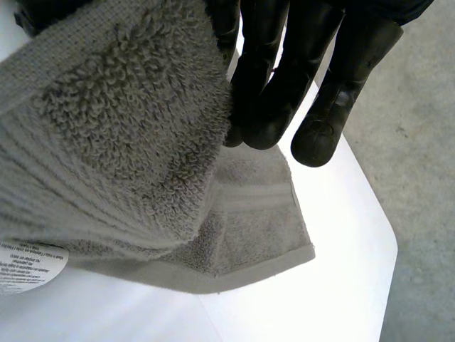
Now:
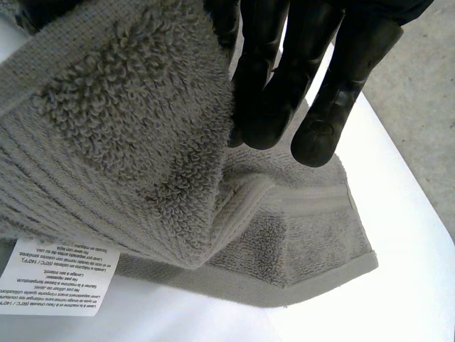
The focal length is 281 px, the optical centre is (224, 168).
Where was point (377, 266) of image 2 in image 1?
[313, 257]
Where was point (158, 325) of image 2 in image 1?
[92, 308]
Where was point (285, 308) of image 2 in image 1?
[218, 294]
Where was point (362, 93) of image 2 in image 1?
hidden
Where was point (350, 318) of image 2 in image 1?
[281, 303]
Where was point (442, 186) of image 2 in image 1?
[388, 184]
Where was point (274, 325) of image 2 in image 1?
[205, 309]
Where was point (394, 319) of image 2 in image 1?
[326, 304]
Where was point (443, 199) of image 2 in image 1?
[388, 197]
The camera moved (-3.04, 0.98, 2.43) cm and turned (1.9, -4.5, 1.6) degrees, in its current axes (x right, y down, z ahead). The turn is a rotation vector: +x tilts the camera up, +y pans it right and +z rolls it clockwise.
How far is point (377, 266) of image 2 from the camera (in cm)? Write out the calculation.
In image 1: (313, 257)
Lens distortion: small
Corrected for the turn = (313, 257) rotated by (-1.9, 4.5, -1.6) degrees = (342, 267)
Disparity in x = 342 - 377 = -35 px
Pixels from centre = 342 - 224 = 118 px
Depth = (focal length × move right - pixels from centre × move ahead) / disparity = (281 × (-3.04) - 118 × 2.43) / (-35) = (-854.24 - 286.74) / (-35) = -1140.98 / (-35) = 32.6 cm
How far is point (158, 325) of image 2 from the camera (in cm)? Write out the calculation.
In image 1: (92, 308)
Lens distortion: small
Corrected for the turn = (92, 308) rotated by (-1.9, 4.5, -1.6) degrees = (120, 318)
Disparity in x = 120 - 158 = -38 px
Pixels from centre = 120 - 224 = -104 px
Depth = (focal length × move right - pixels from centre × move ahead) / disparity = (281 × (-3.04) - (-104) × 2.43) / (-38) = (-854.24 - (-252.72)) / (-38) = -601.52 / (-38) = 15.8 cm
